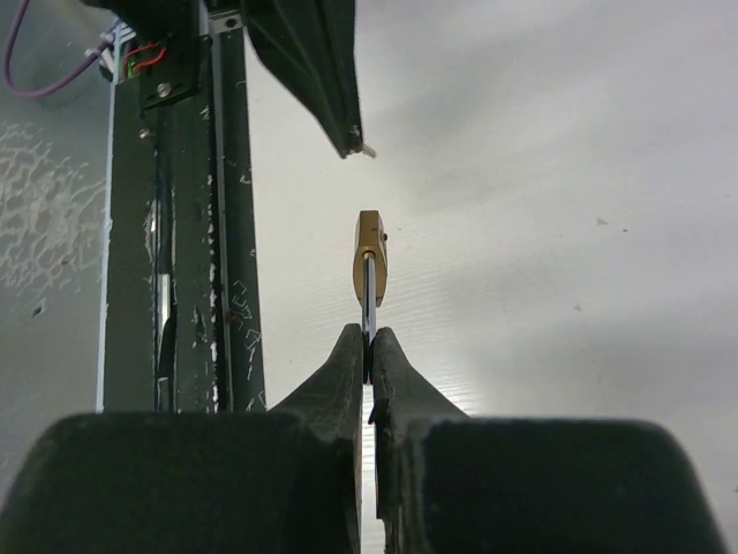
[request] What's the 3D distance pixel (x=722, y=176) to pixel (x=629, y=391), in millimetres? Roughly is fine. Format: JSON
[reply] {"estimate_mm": 151}
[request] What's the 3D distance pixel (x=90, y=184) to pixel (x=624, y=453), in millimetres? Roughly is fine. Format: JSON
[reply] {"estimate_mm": 557}
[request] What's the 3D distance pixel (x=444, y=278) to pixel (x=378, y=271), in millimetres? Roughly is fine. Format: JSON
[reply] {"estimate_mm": 165}
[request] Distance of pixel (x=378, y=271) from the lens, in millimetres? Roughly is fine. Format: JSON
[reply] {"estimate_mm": 173}
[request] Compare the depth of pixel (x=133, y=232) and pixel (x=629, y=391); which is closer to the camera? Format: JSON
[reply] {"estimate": "pixel (x=629, y=391)"}
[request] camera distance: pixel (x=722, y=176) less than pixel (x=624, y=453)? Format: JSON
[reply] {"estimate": false}
